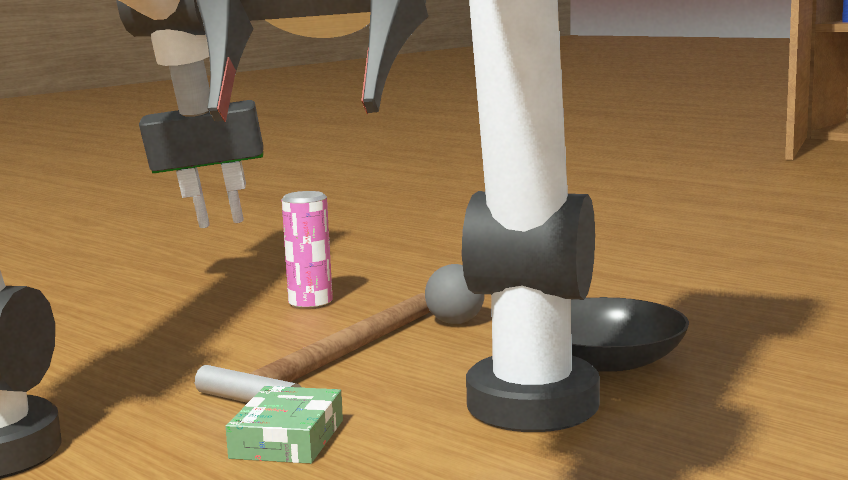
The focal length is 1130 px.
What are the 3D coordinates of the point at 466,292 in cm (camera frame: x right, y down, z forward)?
(4.6, 5.7, 123.0)

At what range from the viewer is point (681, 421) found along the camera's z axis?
97.4 cm

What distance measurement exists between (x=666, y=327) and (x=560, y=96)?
1.127ft

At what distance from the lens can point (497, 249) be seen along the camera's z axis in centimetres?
94.5

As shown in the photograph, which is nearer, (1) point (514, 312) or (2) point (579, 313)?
(1) point (514, 312)

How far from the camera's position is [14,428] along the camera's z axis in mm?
921

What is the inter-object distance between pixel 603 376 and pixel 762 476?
0.798 ft

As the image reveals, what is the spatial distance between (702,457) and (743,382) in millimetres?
179

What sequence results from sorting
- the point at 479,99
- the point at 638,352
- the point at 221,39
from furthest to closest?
1. the point at 638,352
2. the point at 479,99
3. the point at 221,39

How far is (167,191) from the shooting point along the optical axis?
2.118m

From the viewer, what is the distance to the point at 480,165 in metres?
2.272

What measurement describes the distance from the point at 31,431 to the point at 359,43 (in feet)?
14.427

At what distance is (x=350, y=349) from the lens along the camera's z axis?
1.167m

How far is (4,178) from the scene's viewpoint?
7.637 ft

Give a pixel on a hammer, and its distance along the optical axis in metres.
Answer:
(308, 355), 1.112 metres

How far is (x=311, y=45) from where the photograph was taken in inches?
196.12

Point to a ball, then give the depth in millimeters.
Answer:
(451, 296), 1228 millimeters

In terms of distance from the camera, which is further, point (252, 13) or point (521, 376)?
point (521, 376)

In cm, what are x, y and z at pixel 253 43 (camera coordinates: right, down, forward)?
(-71.6, -82.5, 474.9)
